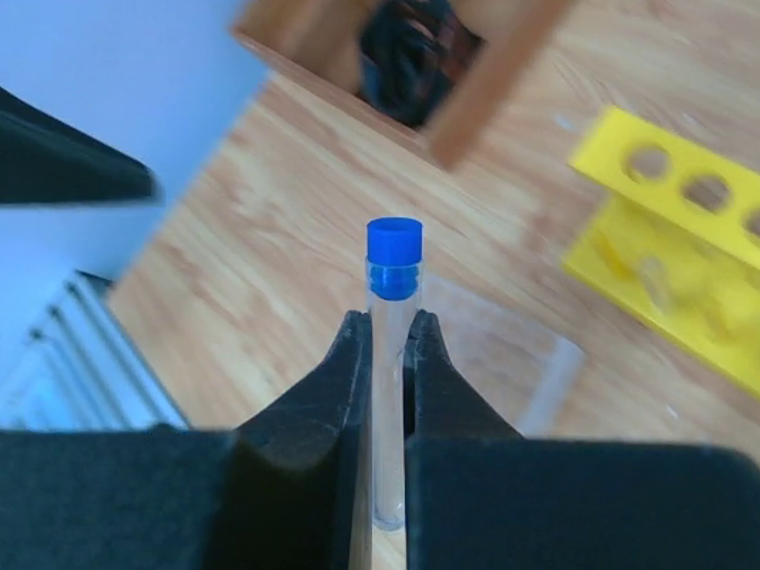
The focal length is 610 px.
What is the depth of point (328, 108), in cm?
53.3
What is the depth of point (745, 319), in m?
0.327
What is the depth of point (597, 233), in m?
0.378
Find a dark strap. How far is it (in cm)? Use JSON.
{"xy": [421, 47], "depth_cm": 43.7}
